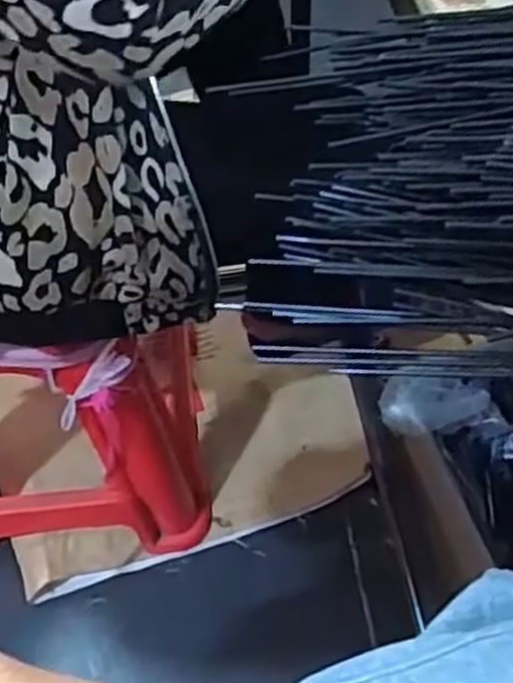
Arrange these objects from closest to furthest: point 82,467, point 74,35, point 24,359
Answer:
1. point 74,35
2. point 24,359
3. point 82,467

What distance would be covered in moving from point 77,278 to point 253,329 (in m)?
0.429

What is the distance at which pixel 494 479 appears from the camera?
904 mm

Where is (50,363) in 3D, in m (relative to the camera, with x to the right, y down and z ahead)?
(-0.193, 0.020, 0.751)

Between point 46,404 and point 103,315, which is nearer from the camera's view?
point 103,315

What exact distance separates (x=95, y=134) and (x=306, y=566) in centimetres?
68.7

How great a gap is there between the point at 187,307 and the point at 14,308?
0.141 meters

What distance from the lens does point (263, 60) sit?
27.21 inches

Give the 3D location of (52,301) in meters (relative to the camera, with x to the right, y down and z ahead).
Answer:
(-0.157, -0.031, 0.614)

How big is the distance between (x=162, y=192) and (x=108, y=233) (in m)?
0.051

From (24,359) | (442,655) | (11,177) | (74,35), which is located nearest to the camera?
(442,655)

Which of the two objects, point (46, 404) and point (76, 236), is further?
point (46, 404)

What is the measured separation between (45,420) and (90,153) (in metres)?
0.675

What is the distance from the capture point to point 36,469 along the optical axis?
110.0 centimetres

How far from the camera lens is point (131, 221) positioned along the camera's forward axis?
0.585 meters

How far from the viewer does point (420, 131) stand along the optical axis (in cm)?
58.2

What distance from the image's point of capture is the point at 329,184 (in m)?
0.637

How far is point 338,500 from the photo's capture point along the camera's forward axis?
1.063m

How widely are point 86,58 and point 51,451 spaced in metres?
0.787

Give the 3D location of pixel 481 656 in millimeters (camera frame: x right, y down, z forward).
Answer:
(98, 137, 351)

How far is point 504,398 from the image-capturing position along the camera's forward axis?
37.55 inches

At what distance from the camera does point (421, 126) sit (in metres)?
0.579

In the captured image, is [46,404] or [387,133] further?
[46,404]
